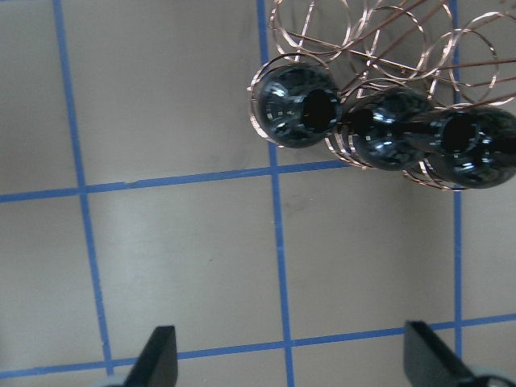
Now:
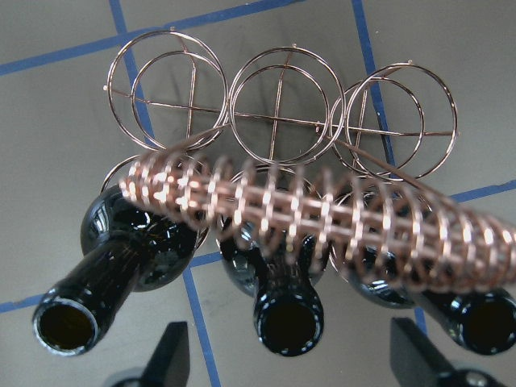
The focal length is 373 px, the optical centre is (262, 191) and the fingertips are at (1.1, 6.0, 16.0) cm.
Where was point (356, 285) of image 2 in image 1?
[450, 170]
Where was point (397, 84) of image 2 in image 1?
[482, 37]
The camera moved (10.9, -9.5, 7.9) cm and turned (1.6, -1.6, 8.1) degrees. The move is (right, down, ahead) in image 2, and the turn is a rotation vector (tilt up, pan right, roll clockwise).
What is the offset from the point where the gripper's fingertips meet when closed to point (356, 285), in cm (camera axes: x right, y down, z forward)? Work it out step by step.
Match in image 1: (450, 170)
Lens distortion: small
With the camera's turn undone = (450, 170) rotated by (-1.6, 1.6, -8.1) degrees = (459, 153)
Parallax in y = 153 - 285 = -132 px
Pixels from centre = 153 - 191 = -38 px
Depth = (focal length · move down - pixels from centre · move ahead) / parallax = (373 · (-9.5) - (-38) · 7.9) / (-132) = (-3543.5 - (-300.2)) / (-132) = -3243.3 / (-132) = 24.6 cm
Right of the camera = (x - centre x) · depth / focal length = (356 - 262) · 24.6 / 373 = 6.2 cm
Down from the camera = (y - centre y) · depth / focal length = (285 - 191) · 24.6 / 373 = 6.2 cm
From the fingertips = (right, down, depth) - fingertips = (6.2, 6.2, 24.6) - (1.1, 6.0, 16.0) = (5.1, 0.2, 8.6) cm
Between the fingers? no
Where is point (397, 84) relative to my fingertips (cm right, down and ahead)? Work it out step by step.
Match in image 1: (482, 37)
Lens distortion: small
With the camera's turn undone = (482, 37) rotated by (-1.6, 1.6, -8.1) degrees = (470, 17)
Parallax in x = 470 - 397 = 73 px
Pixels from centre = 470 - 262 = 208 px
Depth = (focal length · move right - pixels from centre · move ahead) / parallax = (373 · 10.9 - 208 · 7.9) / 73 = (4065.7 - 1643.2) / 73 = 2422.5 / 73 = 33.2 cm
Right of the camera = (x - centre x) · depth / focal length = (397 - 262) · 33.2 / 373 = 12.0 cm
Down from the camera = (y - centre y) · depth / focal length = (84 - 191) · 33.2 / 373 = -9.5 cm
From the fingertips = (right, down, depth) - fingertips = (12.0, -9.5, 33.2) - (1.1, 6.0, 16.0) = (10.9, -15.5, 17.2) cm
Between the fingers? no
